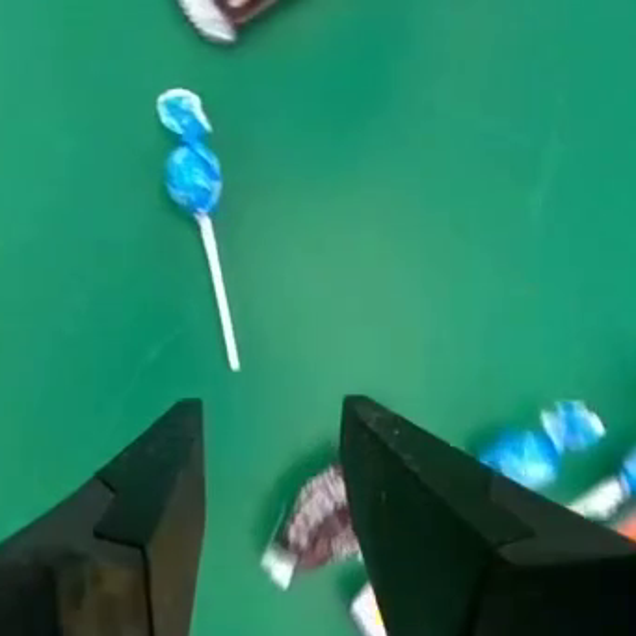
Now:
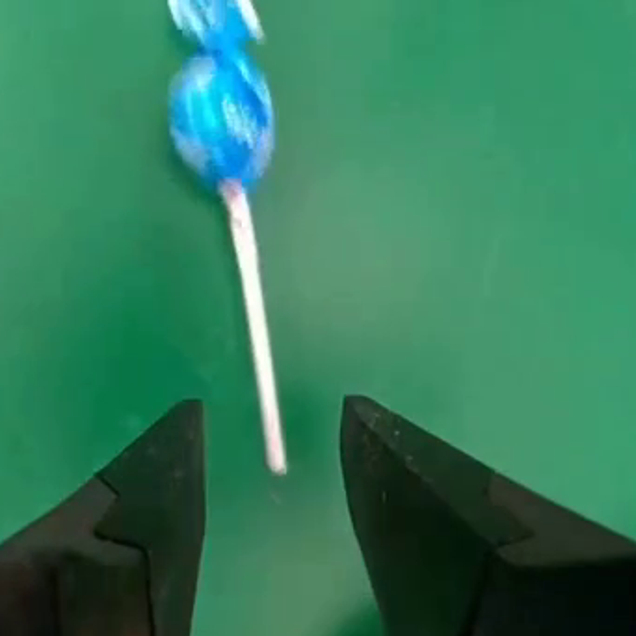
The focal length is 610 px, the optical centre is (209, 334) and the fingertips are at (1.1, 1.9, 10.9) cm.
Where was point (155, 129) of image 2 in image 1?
[156, 184]
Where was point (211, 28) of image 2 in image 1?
[184, 127]
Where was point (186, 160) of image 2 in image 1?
[176, 203]
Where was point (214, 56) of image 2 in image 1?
[187, 144]
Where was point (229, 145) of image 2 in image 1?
[198, 191]
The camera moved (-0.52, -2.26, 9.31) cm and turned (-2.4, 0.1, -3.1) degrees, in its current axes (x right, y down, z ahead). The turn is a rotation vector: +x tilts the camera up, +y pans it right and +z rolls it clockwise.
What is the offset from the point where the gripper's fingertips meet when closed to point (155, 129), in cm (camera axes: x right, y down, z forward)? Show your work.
Same point in image 1: (156, 184)
Lens distortion: small
With the camera's turn undone = (156, 184) rotated by (2.4, -0.1, 3.1) degrees = (163, 154)
Parallax in y = 154 − 129 = 25 px
Pixels from centre = 154 − 334 = -180 px
Depth = (focal length × move down − pixels from centre × move ahead) / parallax = (610 × (-2.26) − (-180) × 9.31) / 25 = (-1378.6 − (-1675.8)) / 25 = 297.2 / 25 = 11.9 cm
Right of the camera = (x − centre x) × depth / focal length = (155 − 209) × 11.9 / 610 = -1.1 cm
Down from the camera = (y − centre y) × depth / focal length = (129 − 334) × 11.9 / 610 = -4.0 cm
From the fingertips = (right, down, depth) − fingertips = (-1.1, -4.0, 11.9) − (1.1, 1.9, 10.9) = (-2.2, -5.9, 1.0) cm
Between the fingers? no
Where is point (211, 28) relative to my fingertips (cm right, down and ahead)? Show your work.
Same point in image 1: (184, 127)
Lens distortion: small
With the camera's turn undone = (184, 127) rotated by (2.4, -0.1, 3.1) degrees = (195, 97)
Parallax in y = 97 − 28 = 69 px
Pixels from centre = 97 − 334 = -237 px
Depth = (focal length × move down − pixels from centre × move ahead) / parallax = (610 × (-2.26) − (-237) × 9.31) / 69 = (-1378.6 − (-2206.47)) / 69 = 827.87 / 69 = 12.0 cm
Right of the camera = (x − centre x) × depth / focal length = (211 − 209) × 12.0 / 610 = 0.0 cm
Down from the camera = (y − centre y) × depth / focal length = (28 − 334) × 12.0 / 610 = -6.0 cm
From the fingertips = (right, down, depth) − fingertips = (0.0, -6.0, 12.0) − (1.1, 1.9, 10.9) = (-1.1, -7.9, 1.1) cm
Between the fingers? no
